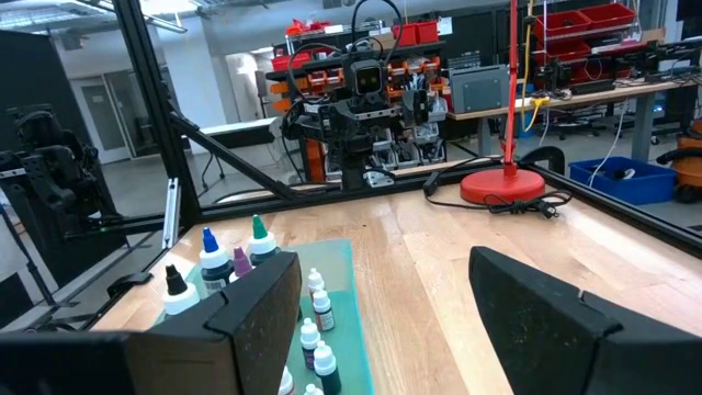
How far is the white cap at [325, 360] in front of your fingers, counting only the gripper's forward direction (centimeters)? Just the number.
12.3
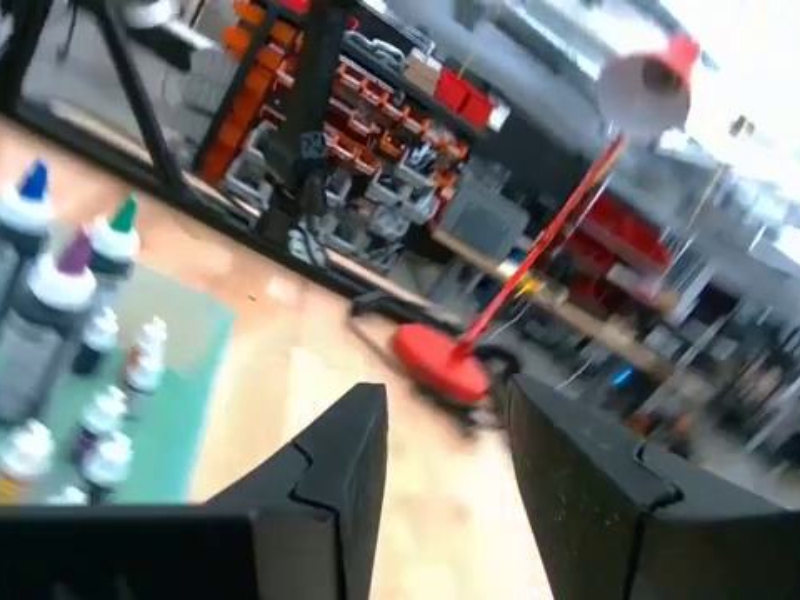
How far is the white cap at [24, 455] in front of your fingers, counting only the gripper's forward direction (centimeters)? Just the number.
10.9
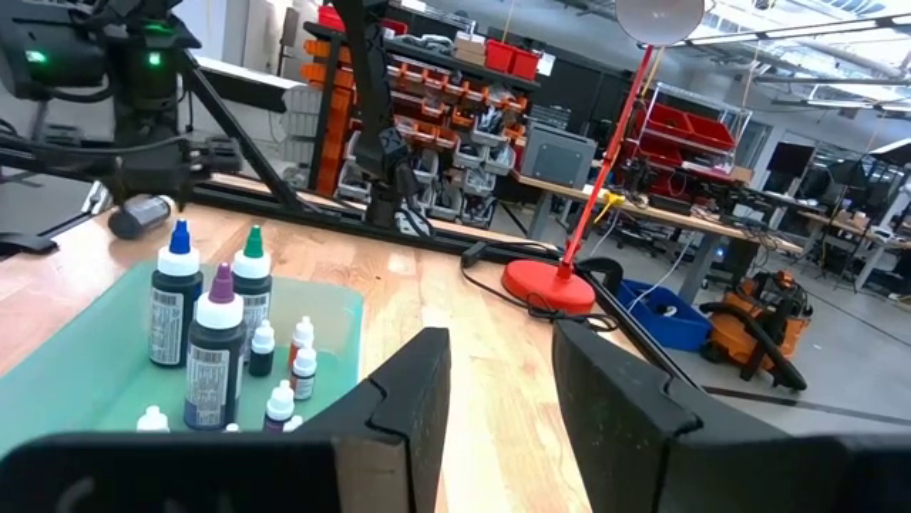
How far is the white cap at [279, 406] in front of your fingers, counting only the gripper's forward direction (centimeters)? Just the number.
16.0
